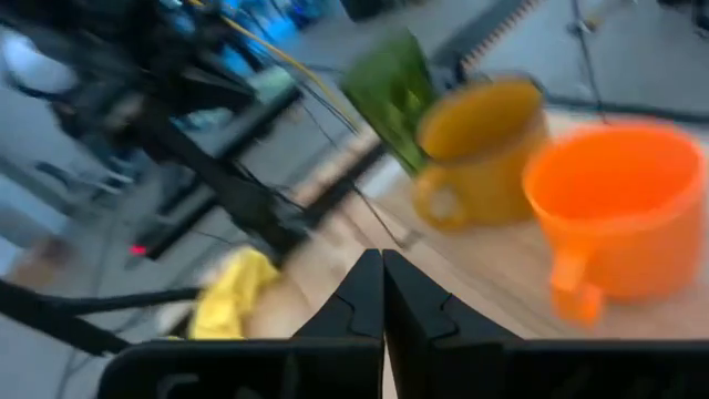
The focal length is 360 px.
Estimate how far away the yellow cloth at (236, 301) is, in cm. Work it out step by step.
Actual size ≈ 9.2 cm
Endpoints: (210, 286), (252, 310)
Size in pixels = √((252 - 210)² + (310 - 286)²) = 48 px
Distance = focal length × actual size / size in pixels = 360 × 9.2 / 48 = 69.0 cm
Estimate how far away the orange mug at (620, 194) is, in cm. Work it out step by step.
Actual size ≈ 11.4 cm
Endpoints: (603, 125), (646, 299)
Size in pixels = √((646 - 603)² + (299 - 125)²) = 179 px
Distance = focal length × actual size / size in pixels = 360 × 11.4 / 179 = 22.9 cm
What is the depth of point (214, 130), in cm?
113.0
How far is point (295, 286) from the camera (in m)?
0.675
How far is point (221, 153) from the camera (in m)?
1.017
